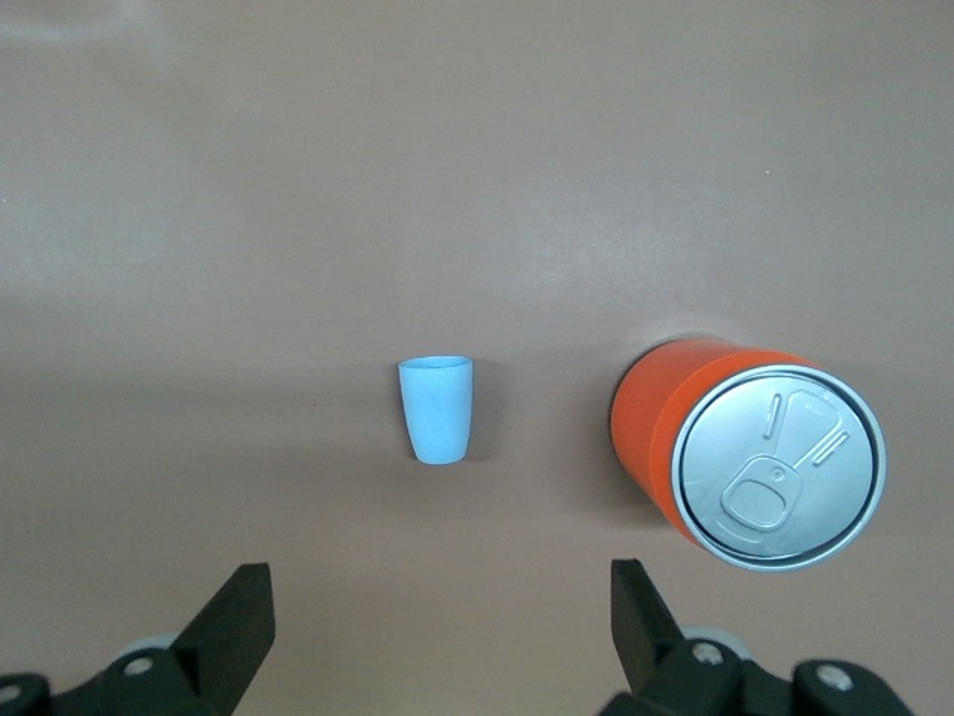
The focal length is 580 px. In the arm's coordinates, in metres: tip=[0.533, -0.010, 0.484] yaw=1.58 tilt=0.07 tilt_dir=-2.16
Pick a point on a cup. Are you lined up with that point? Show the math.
Cup: pixel (437, 410)
Where the gripper would land: (493, 380)
Gap right in the picture: about -0.056 m
Gap up in the picture: about -0.024 m
Picture right, in the arm's axes = (cos(yaw), sin(yaw)) = (cos(1.58), sin(1.58)) = (-0.009, 1.000)
Picture up, in the arm's axes = (-sin(yaw), cos(yaw)) = (-1.000, -0.009)
Move = gap right * picture right + gap up * picture up = -0.056 * (-0.009, 1.000) + (-0.024) * (-1.000, -0.009) = (0.025, -0.056) m
Target = tip + move = (0.533, -0.010) + (0.025, -0.056) = (0.558, -0.066) m
Distance to move = sqrt(0.025^2 + (-0.056)^2) = 0.061 m
Lined up (within 0.02 m)? 0.061 >= 0.02, so no
